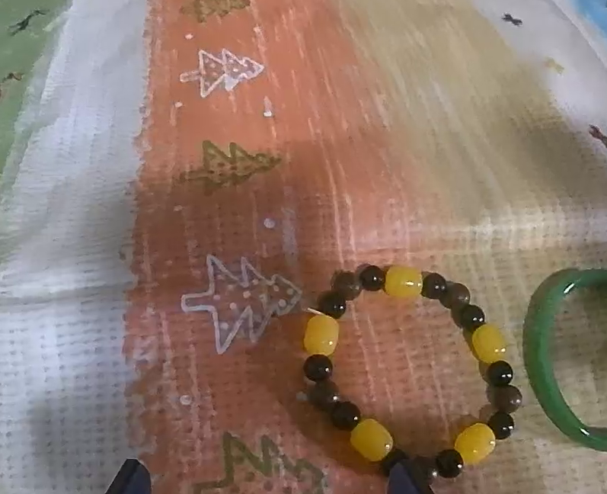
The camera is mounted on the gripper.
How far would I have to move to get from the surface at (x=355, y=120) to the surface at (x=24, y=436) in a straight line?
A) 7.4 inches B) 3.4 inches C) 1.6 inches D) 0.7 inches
A

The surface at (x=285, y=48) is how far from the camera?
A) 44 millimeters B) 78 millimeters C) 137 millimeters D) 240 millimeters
D

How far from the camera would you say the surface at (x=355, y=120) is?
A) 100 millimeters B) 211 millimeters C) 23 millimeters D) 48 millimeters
B

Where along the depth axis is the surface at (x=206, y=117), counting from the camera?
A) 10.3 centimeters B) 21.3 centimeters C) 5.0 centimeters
B

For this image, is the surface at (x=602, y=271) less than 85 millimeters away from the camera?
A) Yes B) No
B

